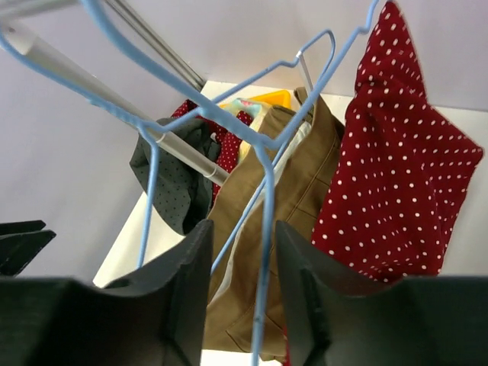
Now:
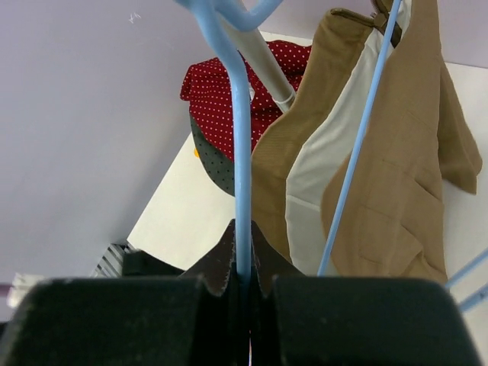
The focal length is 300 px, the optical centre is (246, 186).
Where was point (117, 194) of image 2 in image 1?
[82, 236]
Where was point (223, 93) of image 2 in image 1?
hidden
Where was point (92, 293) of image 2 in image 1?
on the gripper
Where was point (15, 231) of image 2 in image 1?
out of view
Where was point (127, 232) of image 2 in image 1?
[95, 274]
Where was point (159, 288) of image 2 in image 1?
on the gripper
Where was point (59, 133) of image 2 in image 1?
[20, 181]
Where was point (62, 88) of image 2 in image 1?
[23, 142]
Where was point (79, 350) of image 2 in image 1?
on the gripper
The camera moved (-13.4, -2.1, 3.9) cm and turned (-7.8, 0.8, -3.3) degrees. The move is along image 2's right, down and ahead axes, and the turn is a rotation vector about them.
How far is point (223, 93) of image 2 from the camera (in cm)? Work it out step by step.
Match in image 1: hidden, so can't triangulate
Estimated depth ~ 58.1 cm
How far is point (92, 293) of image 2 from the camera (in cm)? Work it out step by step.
Match in image 1: it moves with the camera, so can't triangulate
Estimated depth ~ 3.3 cm
